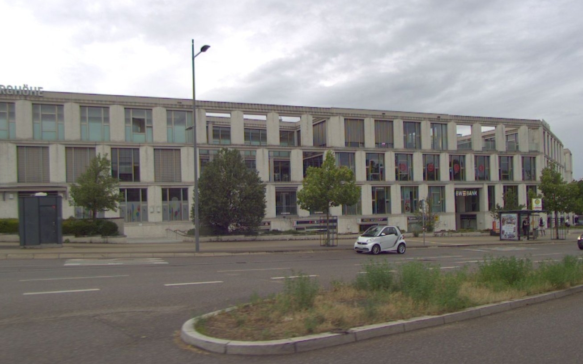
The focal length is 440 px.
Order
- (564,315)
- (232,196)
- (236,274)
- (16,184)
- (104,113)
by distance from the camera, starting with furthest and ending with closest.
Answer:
1. (104,113)
2. (16,184)
3. (232,196)
4. (236,274)
5. (564,315)

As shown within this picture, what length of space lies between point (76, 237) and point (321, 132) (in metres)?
33.8

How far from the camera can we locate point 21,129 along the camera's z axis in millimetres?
40161

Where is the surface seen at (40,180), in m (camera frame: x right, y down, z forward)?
(-23.94, -0.18, 40.48)

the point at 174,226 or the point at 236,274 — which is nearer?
the point at 236,274

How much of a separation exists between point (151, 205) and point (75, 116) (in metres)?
11.0

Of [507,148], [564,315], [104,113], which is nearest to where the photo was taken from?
[564,315]

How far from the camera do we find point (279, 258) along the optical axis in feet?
59.5

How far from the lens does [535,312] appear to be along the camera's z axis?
710cm

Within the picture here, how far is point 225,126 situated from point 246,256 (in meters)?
40.1

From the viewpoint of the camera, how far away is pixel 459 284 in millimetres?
8616

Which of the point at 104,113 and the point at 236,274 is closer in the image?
the point at 236,274

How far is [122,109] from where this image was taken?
44.3 m

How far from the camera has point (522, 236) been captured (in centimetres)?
3612

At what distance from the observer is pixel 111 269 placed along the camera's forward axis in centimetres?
1356

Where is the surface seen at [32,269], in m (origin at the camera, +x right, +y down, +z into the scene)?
(-8.11, 2.64, 13.15)

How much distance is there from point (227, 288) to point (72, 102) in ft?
131

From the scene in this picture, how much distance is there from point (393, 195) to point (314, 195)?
101ft

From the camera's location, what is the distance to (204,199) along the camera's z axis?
35.9 metres

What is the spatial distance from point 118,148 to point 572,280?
41.9 metres

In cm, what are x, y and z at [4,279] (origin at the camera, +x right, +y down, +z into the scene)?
(-735, 238, 1068)

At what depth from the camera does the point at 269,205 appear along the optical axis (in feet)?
162

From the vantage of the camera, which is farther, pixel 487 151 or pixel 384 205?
pixel 487 151
